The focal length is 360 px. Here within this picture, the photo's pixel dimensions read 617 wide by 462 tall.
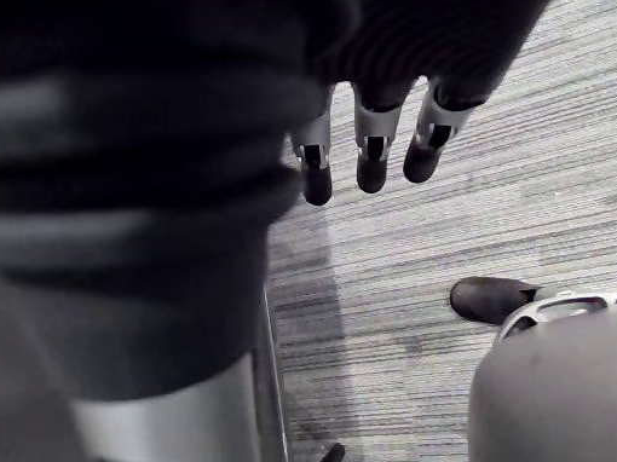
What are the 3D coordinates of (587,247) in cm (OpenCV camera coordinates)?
(39.3, 2.3, 49.8)

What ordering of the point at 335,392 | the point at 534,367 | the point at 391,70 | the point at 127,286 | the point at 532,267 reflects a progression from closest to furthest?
the point at 127,286 < the point at 391,70 < the point at 534,367 < the point at 532,267 < the point at 335,392

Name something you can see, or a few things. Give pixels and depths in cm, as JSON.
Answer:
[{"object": "striped floor", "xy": [552, 142], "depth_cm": 53.8}]

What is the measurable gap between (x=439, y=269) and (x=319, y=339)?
0.800ft

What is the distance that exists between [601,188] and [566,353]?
1.721 ft

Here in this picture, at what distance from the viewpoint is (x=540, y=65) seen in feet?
1.844

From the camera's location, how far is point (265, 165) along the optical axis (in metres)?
0.058

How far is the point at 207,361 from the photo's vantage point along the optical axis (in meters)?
0.059

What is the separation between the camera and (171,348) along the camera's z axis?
0.056 m

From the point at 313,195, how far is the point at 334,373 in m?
0.524

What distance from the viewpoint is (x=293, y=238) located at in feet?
2.298

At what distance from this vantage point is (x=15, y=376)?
0.605 feet

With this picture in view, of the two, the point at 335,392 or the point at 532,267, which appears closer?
the point at 532,267

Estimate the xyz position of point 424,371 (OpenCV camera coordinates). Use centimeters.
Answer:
(18.6, 22.6, 56.3)

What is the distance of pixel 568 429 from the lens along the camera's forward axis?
8.7 cm

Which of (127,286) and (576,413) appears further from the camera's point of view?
(576,413)

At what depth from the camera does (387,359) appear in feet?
1.936

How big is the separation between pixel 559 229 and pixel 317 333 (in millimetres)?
417
